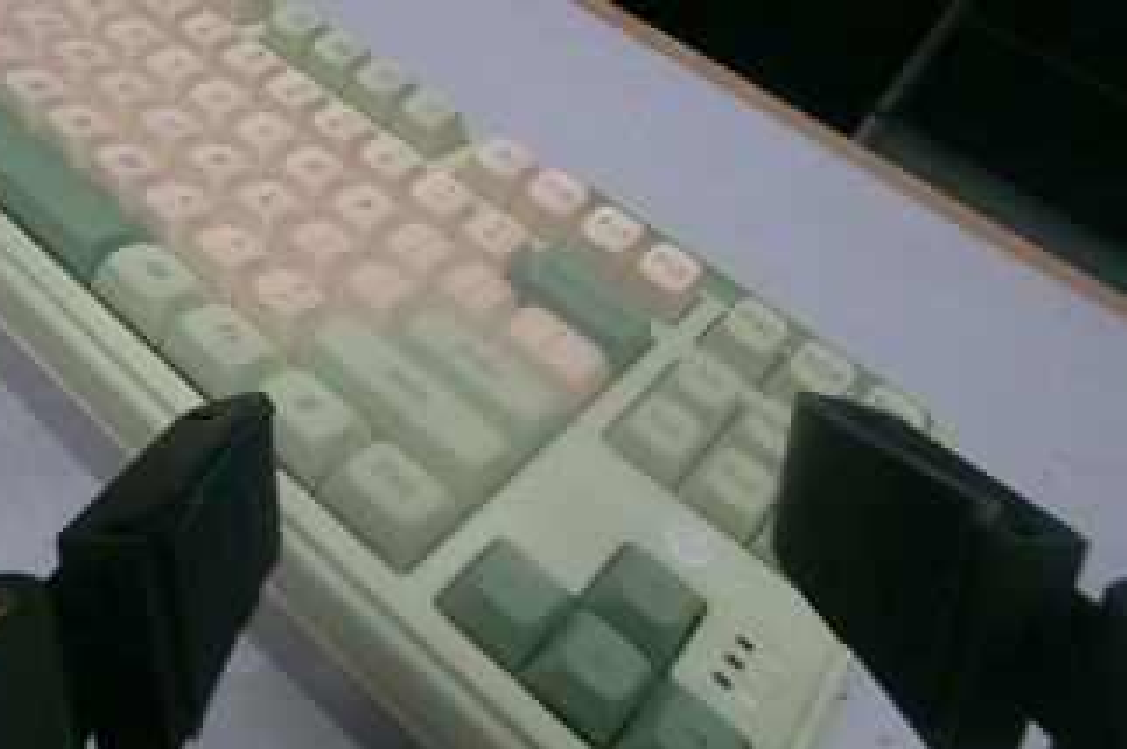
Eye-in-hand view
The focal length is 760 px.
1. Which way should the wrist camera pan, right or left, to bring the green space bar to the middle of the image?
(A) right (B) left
(B) left
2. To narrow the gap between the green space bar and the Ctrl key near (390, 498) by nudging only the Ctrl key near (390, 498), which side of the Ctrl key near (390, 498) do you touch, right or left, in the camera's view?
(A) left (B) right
(B) right
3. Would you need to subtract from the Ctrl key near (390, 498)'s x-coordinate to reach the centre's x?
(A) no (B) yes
(A) no
